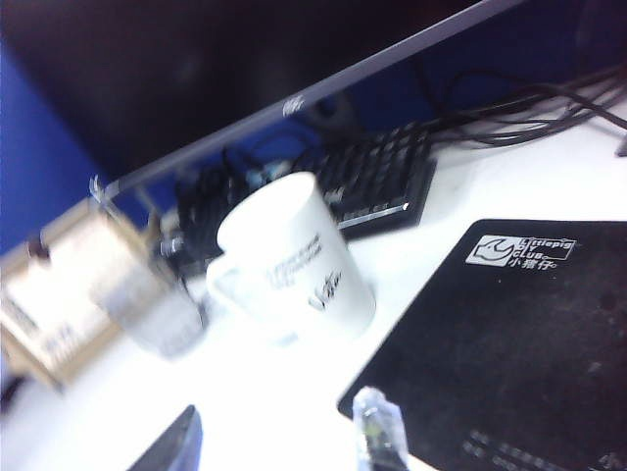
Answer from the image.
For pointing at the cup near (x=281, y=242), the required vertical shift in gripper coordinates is down.
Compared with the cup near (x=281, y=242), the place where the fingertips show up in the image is lower.
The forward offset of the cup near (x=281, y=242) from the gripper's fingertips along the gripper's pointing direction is 19.1 cm.
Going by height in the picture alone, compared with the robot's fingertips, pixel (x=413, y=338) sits higher.
